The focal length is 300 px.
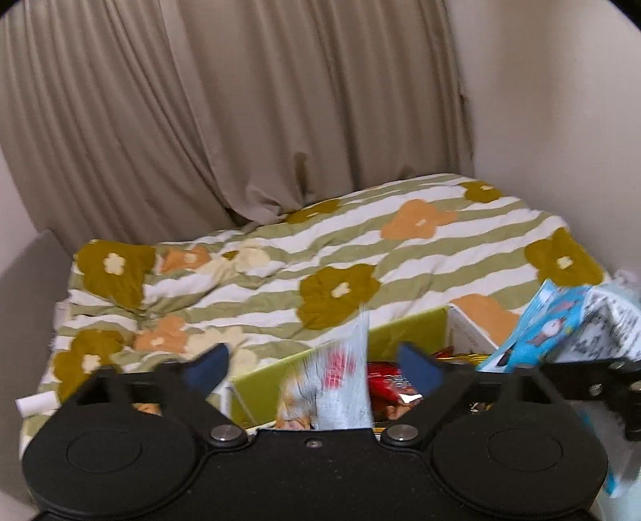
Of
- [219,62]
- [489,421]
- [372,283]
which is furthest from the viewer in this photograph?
[219,62]

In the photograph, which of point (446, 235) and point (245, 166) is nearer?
point (446, 235)

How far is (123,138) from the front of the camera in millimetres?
951

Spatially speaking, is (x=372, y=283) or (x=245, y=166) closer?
(x=372, y=283)

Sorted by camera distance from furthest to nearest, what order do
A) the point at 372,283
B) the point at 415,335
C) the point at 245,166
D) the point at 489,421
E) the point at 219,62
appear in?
the point at 245,166, the point at 219,62, the point at 372,283, the point at 415,335, the point at 489,421

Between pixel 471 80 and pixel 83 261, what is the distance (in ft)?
5.836

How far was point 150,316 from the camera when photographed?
88.2cm

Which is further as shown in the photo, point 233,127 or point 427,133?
point 427,133

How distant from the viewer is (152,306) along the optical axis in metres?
0.881

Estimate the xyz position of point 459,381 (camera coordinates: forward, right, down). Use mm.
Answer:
(82, 46, 33)

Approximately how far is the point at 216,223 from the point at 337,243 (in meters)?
0.624

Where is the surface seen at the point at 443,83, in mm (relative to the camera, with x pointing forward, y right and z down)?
(1111, 627, -930)

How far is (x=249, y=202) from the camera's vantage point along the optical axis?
46.25 inches

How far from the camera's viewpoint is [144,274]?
89.6cm

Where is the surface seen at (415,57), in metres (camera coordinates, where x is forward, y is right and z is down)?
(1.025, 0.462, -0.995)

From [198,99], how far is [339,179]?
0.710 m

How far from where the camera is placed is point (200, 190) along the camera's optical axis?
46.24 inches

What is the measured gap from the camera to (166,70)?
827mm

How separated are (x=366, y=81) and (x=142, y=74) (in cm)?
93.5

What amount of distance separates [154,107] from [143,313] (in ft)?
2.583

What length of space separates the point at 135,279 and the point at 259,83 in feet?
2.782

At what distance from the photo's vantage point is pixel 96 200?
3.449 feet

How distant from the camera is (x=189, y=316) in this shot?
852mm
